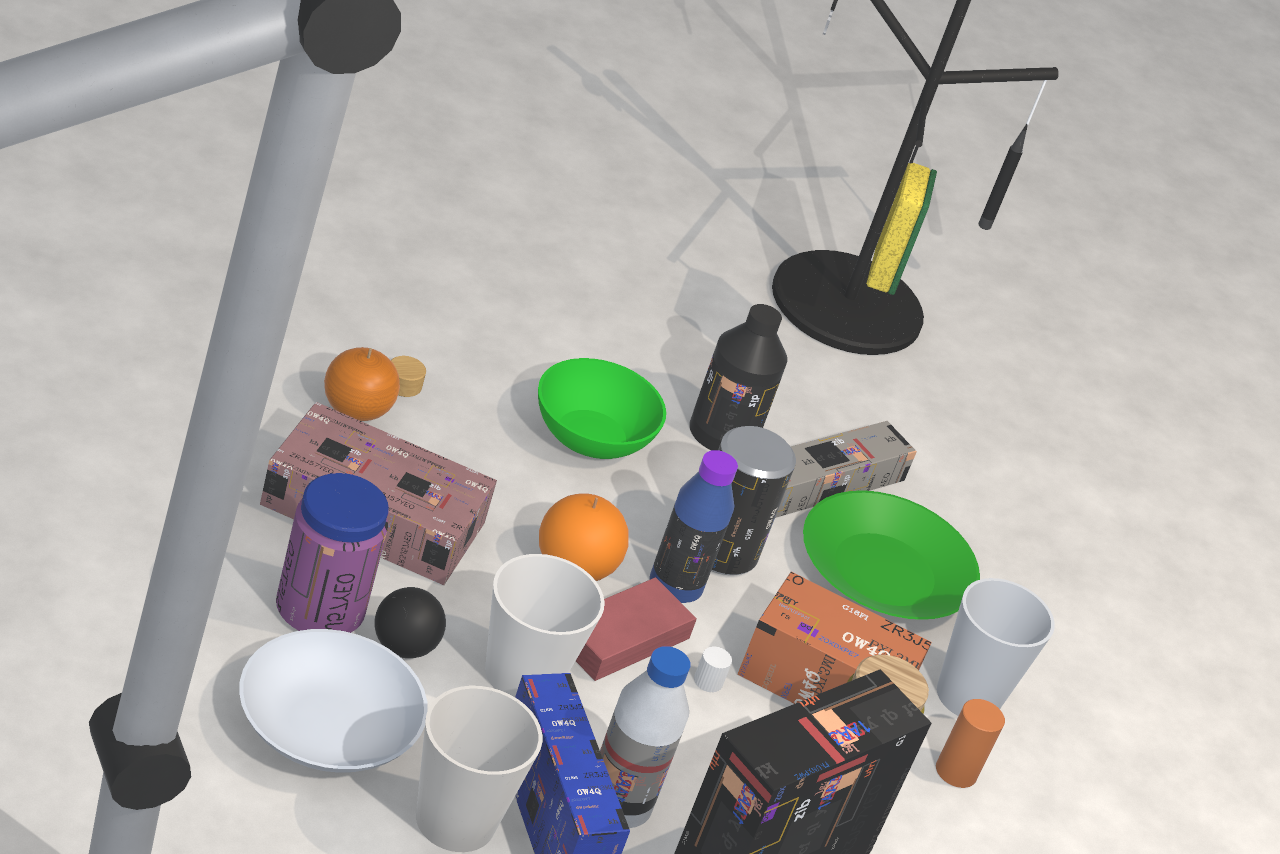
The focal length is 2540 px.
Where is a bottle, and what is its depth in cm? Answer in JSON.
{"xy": [696, 528], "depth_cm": 211.5}
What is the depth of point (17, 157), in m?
2.408
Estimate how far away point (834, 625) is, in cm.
209.4
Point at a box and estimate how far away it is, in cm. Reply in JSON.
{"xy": [819, 641], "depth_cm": 207.4}
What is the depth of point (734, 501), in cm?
215.4
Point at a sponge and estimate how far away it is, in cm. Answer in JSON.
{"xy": [901, 228], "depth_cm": 227.1}
